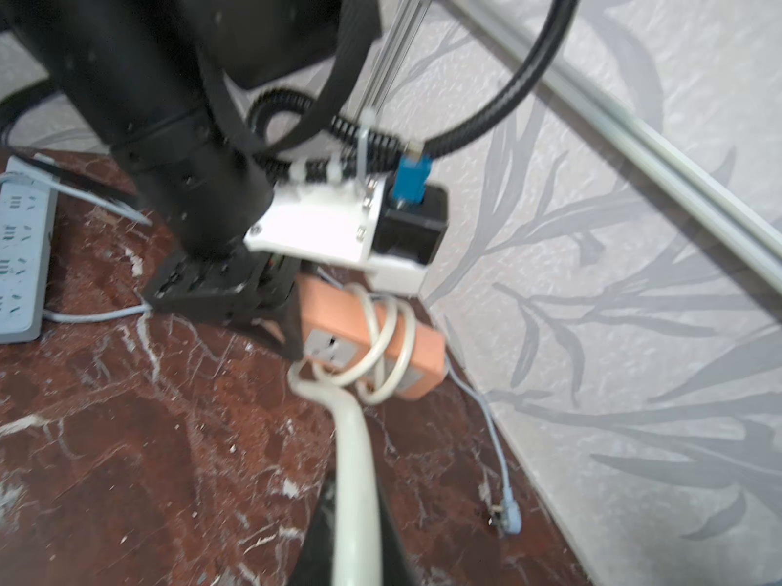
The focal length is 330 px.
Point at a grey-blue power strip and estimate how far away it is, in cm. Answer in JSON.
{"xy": [9, 308], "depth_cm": 33.2}
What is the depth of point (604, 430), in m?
0.481
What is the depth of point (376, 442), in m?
0.456
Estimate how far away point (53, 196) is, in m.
0.414
